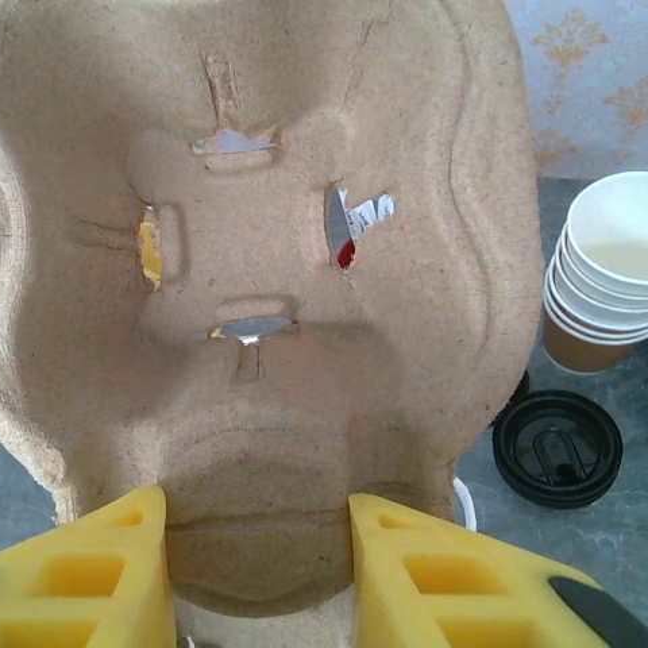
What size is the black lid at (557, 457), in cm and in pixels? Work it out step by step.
Physical span ≈ 9.2 cm
Edge pixels: (557, 390), (557, 506)
Span in the image = 506 - 390 = 116 px
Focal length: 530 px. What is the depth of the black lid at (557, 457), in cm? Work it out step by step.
Distance from the camera = focal length · physical span / span in the image = 530 · 9.2 / 116 = 42.0 cm
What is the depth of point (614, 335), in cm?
38.2
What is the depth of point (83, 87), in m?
0.102
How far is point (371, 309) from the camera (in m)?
0.115
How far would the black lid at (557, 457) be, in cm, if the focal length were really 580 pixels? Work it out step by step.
Distance from the camera = focal length · physical span / span in the image = 580 · 9.2 / 116 = 46.0 cm
